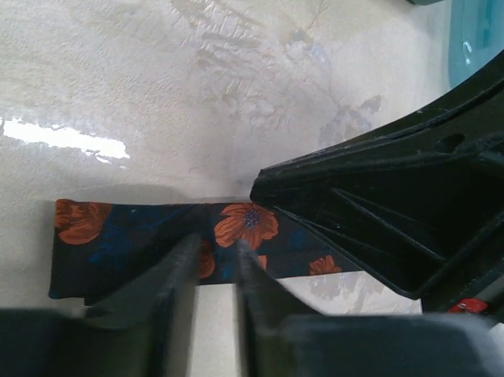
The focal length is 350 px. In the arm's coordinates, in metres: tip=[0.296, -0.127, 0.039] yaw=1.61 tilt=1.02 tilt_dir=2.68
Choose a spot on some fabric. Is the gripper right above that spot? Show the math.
Fabric: pixel (107, 243)
Spot straight below the gripper: (176, 236)
Error right in the picture ≈ -0.038 m
Error up in the picture ≈ 0.001 m
Picture right, in the arm's axes = (cos(yaw), sin(yaw)) = (cos(1.61), sin(1.61)) = (-0.039, 0.999)
Picture up, in the arm's axes = (-sin(yaw), cos(yaw)) = (-0.999, -0.039)
Move = error right * picture right + error up * picture up = -0.038 * (-0.039, 0.999) + 0.001 * (-0.999, -0.039) = (0.000, -0.038) m
Target = tip + move = (0.296, -0.127) + (0.000, -0.038) = (0.296, -0.165) m
Length of the move = sqrt(0.000^2 + (-0.038)^2) = 0.038 m
Lined up (within 0.02 m)? 0.038 >= 0.02, so no
